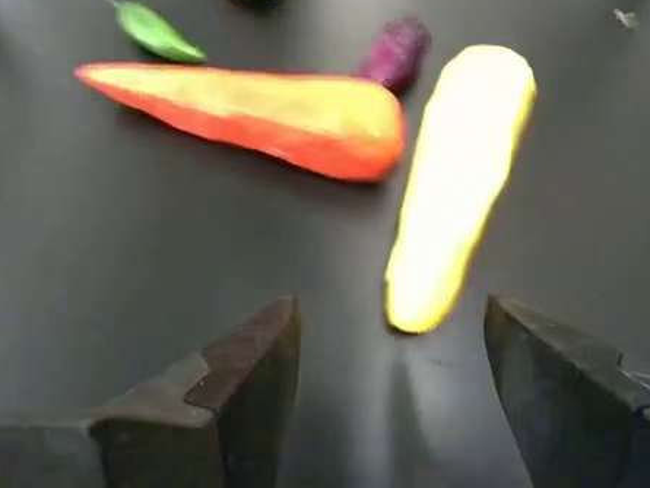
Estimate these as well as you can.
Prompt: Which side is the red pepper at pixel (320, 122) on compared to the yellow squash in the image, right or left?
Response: left

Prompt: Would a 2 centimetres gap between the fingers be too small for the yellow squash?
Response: yes

